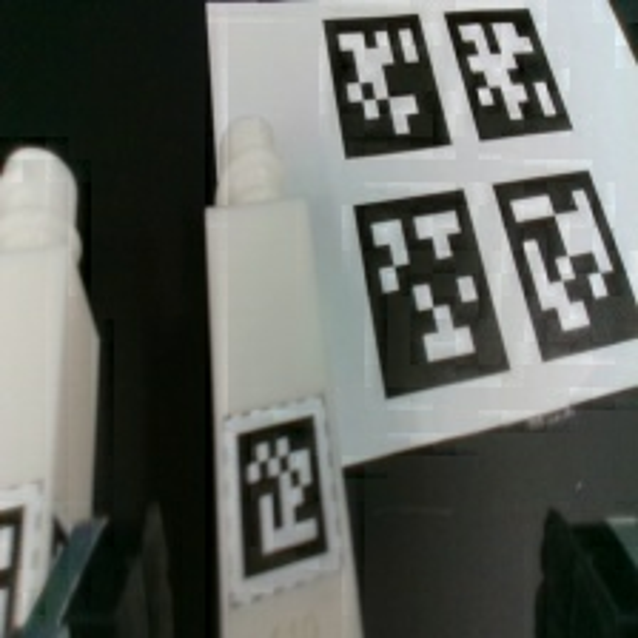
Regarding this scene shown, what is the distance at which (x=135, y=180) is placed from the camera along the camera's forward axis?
0.168 metres

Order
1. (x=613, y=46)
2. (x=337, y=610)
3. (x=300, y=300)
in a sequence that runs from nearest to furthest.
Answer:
1. (x=337, y=610)
2. (x=300, y=300)
3. (x=613, y=46)

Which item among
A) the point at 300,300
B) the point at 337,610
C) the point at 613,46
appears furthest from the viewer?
the point at 613,46

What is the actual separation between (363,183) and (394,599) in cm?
9.1

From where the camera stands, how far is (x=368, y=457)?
0.146 meters

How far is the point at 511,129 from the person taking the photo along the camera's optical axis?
7.94 inches

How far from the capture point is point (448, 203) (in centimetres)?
18.4

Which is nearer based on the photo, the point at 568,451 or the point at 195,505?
the point at 195,505

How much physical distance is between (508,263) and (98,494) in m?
0.152

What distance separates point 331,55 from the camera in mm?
203

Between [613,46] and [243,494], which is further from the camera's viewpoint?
[613,46]

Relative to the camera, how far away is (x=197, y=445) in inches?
5.52

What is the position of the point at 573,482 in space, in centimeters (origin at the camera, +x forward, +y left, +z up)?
(15.2, -8.4, -3.2)

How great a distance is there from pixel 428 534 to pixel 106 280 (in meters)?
0.117

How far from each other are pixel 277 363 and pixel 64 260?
59mm

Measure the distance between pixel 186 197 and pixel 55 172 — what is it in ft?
0.143

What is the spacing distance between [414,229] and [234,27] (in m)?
0.095

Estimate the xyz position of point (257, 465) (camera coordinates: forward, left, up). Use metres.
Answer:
(0.110, 0.016, -0.021)

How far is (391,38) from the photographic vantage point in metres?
0.211

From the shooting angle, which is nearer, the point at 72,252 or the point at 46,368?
the point at 46,368

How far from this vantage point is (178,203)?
167 millimetres

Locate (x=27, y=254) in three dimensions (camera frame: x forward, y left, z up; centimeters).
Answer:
(11.9, 7.8, 0.9)

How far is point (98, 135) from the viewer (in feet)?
0.568
